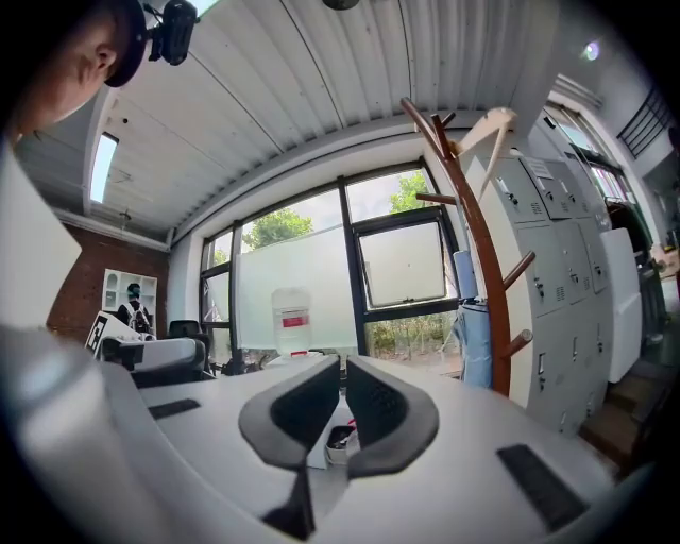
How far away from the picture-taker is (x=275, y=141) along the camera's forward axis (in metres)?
1.377

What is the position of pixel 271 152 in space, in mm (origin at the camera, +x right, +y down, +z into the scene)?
(-830, -1435, 1501)

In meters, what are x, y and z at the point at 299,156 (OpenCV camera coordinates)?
(-0.472, -1.280, 1.457)

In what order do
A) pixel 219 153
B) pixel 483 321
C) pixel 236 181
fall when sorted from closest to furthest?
pixel 483 321
pixel 219 153
pixel 236 181

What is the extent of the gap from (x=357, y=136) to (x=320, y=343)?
6.939 ft

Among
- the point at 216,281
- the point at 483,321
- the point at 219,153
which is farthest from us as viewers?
the point at 216,281

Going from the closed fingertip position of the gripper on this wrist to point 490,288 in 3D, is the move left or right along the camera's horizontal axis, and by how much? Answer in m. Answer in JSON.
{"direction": "right", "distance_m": 0.259}

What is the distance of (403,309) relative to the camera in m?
1.350

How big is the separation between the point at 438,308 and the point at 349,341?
0.869 metres

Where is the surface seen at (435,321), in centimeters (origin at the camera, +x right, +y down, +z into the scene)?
(85.3, 42.0, 134.9)

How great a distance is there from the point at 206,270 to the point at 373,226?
2766mm

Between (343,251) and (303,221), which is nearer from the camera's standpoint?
(343,251)

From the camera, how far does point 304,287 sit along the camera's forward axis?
169.7 cm

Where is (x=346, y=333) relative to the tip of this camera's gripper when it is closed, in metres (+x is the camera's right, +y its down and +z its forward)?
(0.042, 0.494, 1.388)

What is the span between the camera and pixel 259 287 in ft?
6.176

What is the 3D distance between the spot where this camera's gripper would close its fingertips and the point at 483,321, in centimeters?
28.0

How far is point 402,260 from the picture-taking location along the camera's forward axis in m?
1.569

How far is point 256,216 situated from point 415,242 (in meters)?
2.134

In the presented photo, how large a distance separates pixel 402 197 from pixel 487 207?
3.293 ft

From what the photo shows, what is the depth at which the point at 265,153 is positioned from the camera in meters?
1.493

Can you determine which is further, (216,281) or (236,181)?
(216,281)

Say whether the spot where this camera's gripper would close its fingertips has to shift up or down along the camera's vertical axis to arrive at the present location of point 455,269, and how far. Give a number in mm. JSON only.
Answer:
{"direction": "up", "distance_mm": 114}

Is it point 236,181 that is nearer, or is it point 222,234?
point 236,181

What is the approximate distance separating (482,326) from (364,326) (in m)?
1.226

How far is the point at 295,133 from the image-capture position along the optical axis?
1329 mm

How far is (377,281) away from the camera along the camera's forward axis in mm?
1639

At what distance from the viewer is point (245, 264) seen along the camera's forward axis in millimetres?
2017
